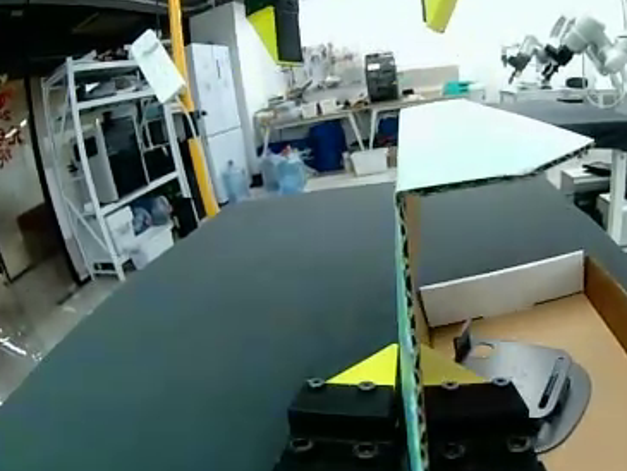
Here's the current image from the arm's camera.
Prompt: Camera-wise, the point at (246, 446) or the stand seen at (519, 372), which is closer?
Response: stand seen at (519, 372)

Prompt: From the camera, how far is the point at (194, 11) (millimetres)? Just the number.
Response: 4339

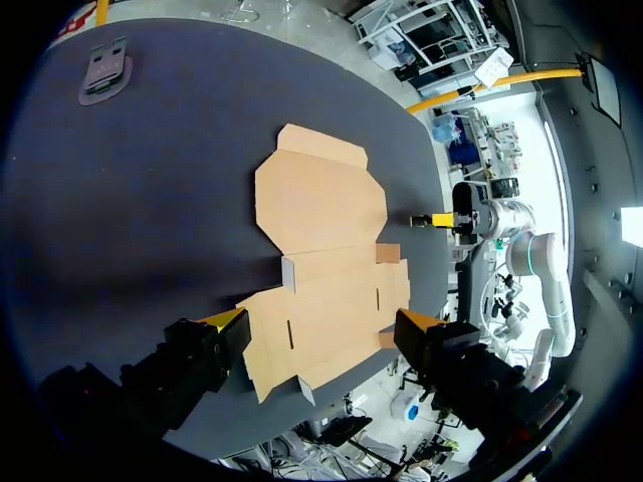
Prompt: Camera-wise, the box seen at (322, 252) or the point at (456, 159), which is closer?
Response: box seen at (322, 252)

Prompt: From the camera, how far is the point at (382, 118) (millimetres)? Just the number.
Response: 449

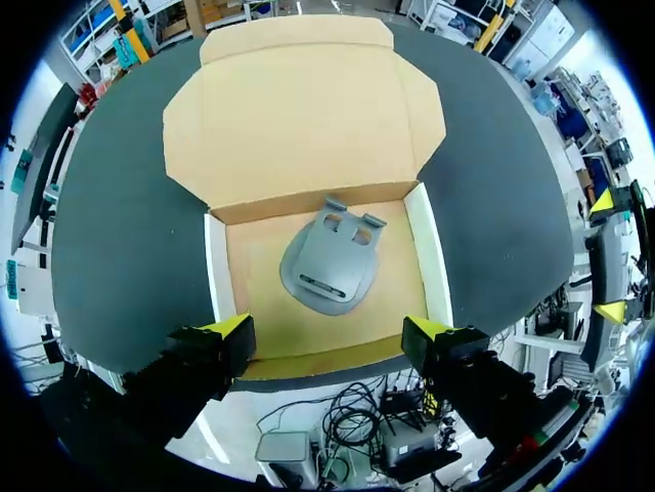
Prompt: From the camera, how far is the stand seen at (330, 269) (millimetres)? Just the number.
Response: 177

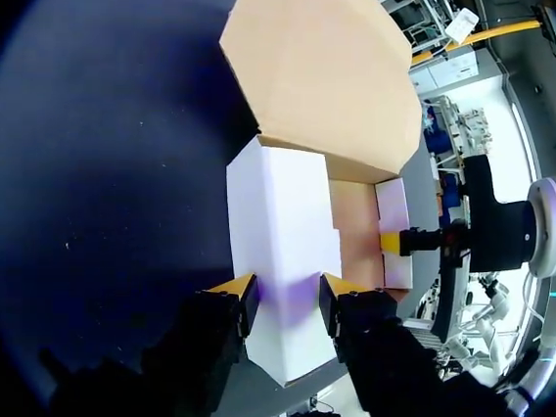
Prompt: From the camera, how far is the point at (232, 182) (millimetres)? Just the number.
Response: 124

